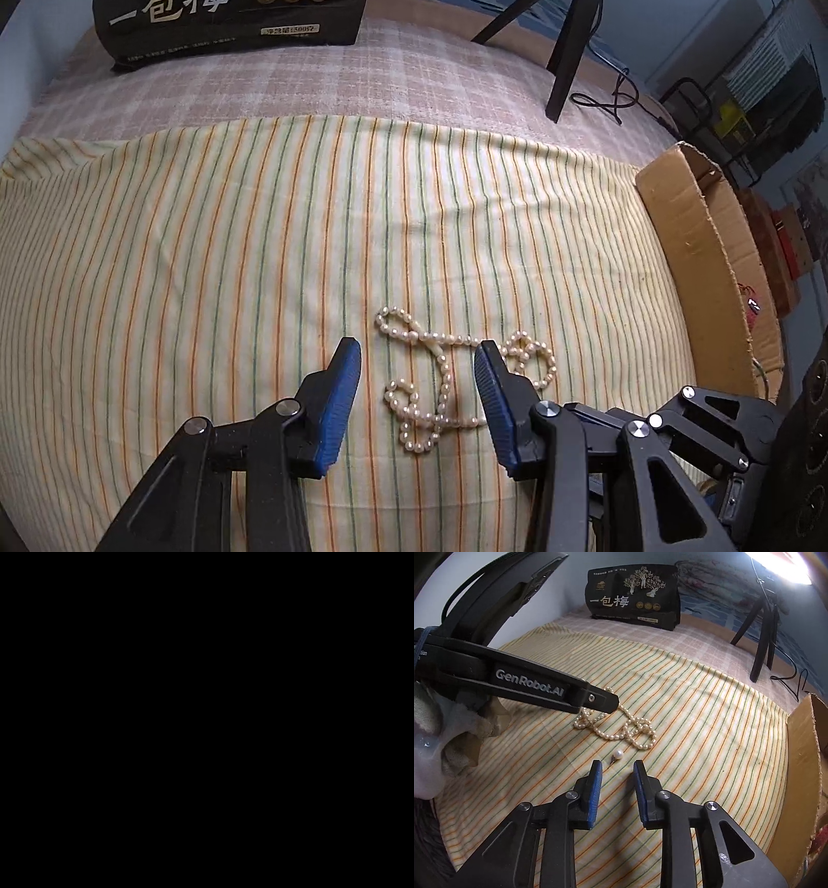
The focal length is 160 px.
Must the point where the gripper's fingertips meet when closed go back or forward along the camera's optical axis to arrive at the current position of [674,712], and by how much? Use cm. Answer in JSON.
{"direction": "forward", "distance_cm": 2.9}

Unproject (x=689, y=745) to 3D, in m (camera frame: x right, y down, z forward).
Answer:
(0.066, 0.020, 0.135)

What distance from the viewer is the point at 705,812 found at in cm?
6.0

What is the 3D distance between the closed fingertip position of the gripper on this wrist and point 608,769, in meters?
0.009

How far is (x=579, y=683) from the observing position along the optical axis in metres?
0.076

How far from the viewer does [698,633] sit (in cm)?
27.7

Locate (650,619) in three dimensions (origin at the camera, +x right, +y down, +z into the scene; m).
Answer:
(0.072, -0.224, 0.286)

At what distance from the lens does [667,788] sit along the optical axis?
0.116 m

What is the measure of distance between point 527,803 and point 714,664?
278 millimetres

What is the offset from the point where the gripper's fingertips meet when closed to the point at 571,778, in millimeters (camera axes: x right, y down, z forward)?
(-41, 11, 0)

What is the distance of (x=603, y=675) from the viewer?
203mm

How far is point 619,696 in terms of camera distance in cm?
17.9

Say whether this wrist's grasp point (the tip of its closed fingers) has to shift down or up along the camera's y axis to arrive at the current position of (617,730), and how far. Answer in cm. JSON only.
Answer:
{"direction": "up", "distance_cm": 3.0}

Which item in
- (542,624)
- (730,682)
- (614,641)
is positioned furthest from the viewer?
(542,624)

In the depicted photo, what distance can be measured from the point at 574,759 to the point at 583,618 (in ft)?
1.329

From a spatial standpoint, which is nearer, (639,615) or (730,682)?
(730,682)

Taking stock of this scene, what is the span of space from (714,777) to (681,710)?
0.076m

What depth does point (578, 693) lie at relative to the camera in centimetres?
7.9

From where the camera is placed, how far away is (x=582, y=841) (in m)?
0.097

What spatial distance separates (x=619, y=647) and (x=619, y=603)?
0.161 metres

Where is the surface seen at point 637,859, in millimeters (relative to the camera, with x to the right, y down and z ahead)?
(15, 102, 86)

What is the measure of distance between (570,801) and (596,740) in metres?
0.081

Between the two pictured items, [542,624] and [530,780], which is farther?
[542,624]

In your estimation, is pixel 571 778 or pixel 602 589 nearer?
pixel 571 778

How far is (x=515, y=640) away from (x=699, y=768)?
48.9 centimetres

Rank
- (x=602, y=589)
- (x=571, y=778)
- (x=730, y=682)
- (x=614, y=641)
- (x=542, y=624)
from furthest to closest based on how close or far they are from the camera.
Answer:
(x=542, y=624)
(x=602, y=589)
(x=614, y=641)
(x=730, y=682)
(x=571, y=778)

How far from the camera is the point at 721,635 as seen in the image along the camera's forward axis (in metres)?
0.278
